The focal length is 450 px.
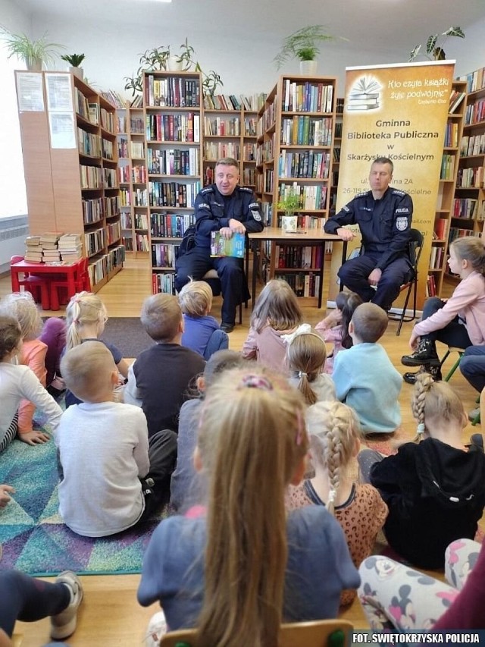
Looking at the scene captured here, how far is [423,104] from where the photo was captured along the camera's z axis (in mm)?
4023

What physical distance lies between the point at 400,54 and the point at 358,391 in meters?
6.93

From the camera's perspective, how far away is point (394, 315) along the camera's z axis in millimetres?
4355

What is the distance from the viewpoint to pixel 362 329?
2.13 metres

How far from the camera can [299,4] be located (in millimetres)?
5367

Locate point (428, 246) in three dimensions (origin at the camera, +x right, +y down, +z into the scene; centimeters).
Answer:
(178, -73, 426)

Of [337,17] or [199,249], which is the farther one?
[337,17]

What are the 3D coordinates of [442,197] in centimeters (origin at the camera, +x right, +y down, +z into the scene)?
(235, -147, 522)

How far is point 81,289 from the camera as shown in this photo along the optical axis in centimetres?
430

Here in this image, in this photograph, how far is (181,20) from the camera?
238 inches

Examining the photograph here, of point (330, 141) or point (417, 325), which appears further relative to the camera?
point (330, 141)

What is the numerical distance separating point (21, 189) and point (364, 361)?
5.59 meters

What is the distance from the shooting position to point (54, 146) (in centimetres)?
433

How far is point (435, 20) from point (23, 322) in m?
6.50

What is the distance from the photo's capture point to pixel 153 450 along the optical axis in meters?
1.71

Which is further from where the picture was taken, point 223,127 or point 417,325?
point 223,127

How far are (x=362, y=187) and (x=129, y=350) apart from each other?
2.71 m

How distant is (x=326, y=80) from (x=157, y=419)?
401 cm

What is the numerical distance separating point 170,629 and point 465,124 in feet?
21.0

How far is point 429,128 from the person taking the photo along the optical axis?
406 cm

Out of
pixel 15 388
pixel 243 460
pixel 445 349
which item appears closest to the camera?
pixel 243 460

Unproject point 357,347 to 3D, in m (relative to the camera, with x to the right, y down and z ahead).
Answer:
(0.55, 0.12, 2.12)

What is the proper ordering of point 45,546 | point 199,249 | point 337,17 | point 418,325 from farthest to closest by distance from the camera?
1. point 337,17
2. point 199,249
3. point 418,325
4. point 45,546
